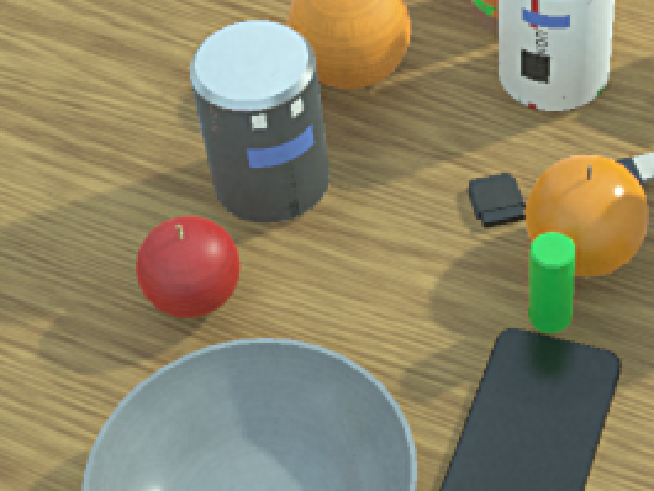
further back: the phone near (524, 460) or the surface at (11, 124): surface at (11, 124)
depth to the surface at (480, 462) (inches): 34.7
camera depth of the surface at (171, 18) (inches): 44.7
